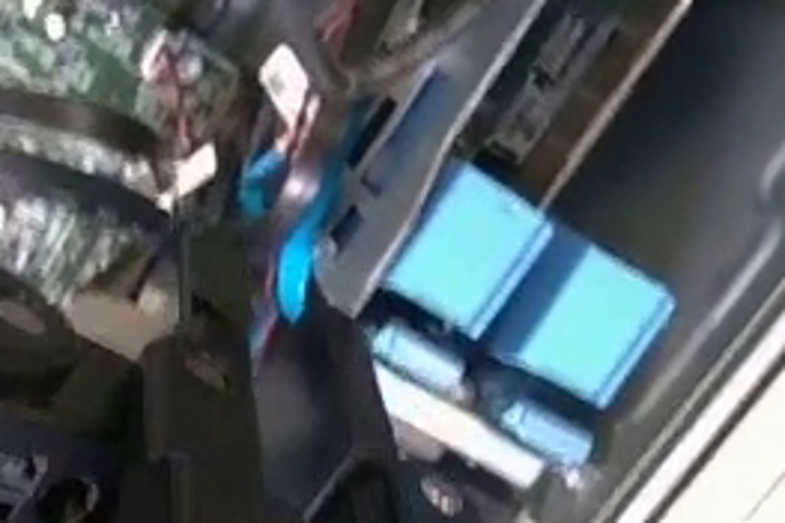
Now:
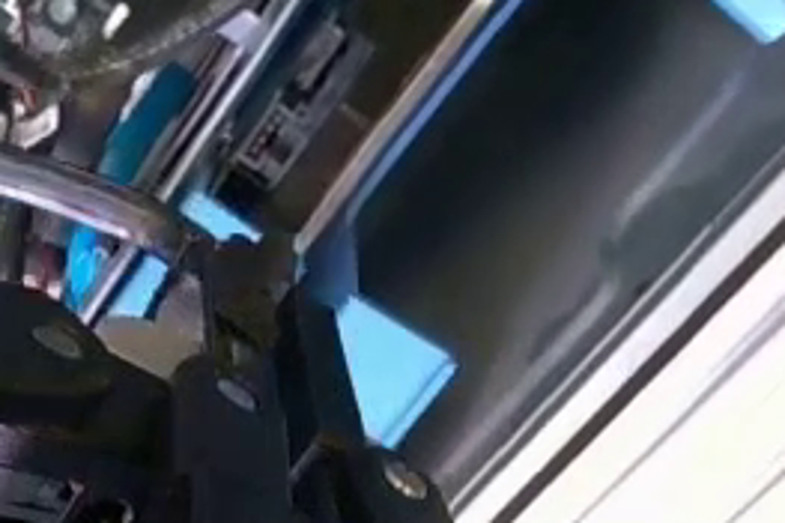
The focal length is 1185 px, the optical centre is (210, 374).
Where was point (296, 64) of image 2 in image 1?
[540, 57]
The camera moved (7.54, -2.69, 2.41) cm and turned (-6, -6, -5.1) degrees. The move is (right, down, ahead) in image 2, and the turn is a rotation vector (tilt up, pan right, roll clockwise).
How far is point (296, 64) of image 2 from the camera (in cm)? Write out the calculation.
Match in image 1: (540, 57)
Lens distortion: small
With the camera's turn undone = (540, 57) rotated by (6, 6, 5.1) degrees = (727, -56)
Disparity in x = 727 - 296 = 431 px
Pixels from centre = 727 - 210 = 517 px
Depth = (focal length * move right - pixels from centre * move ahead) / disparity = (1185 * 7.54 - 517 * 2.41) / 431 = (8934.9 - 1245.97) / 431 = 7688.93 / 431 = 17.8 cm
